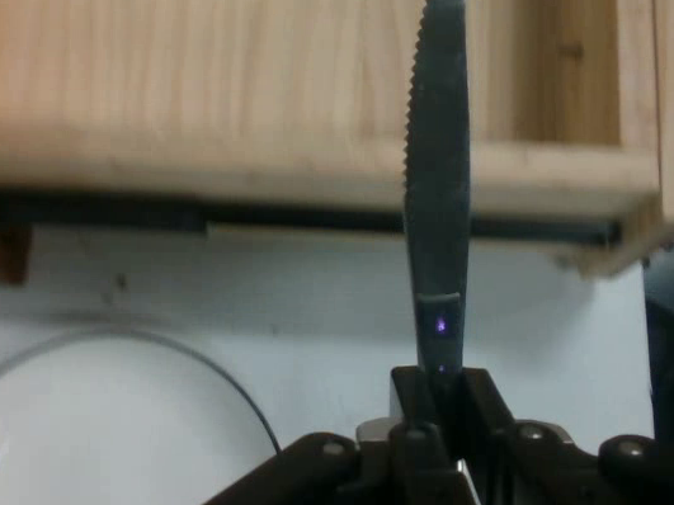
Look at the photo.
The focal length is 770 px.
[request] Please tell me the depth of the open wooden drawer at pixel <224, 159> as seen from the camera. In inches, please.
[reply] 12.1
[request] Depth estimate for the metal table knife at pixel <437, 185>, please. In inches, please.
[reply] 6.9
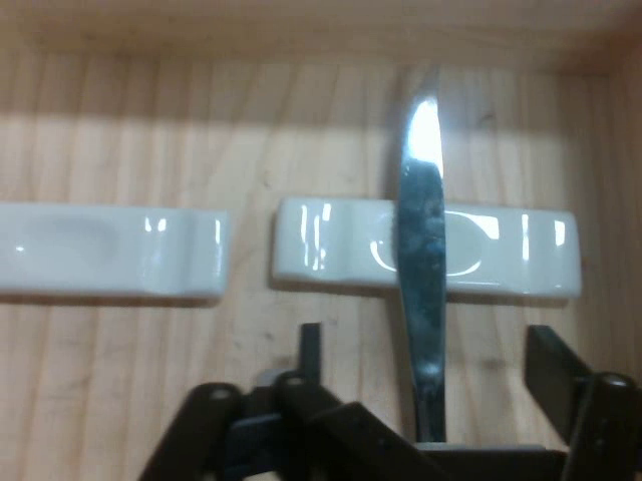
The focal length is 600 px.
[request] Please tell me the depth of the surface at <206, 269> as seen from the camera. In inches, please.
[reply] 8.5
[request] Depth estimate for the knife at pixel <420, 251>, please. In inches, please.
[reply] 8.5
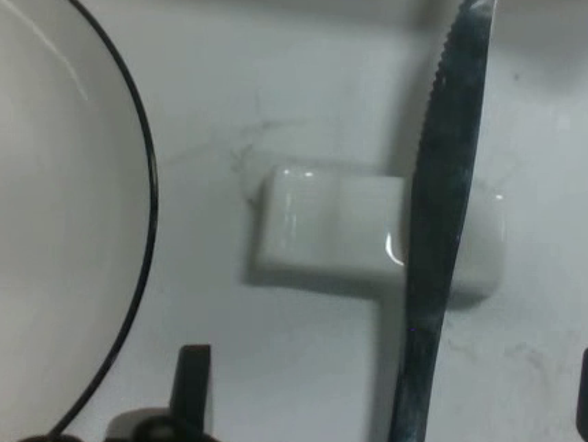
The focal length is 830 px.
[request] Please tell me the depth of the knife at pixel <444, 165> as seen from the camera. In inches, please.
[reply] 10.4
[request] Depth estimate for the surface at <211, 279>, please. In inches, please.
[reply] 10.6
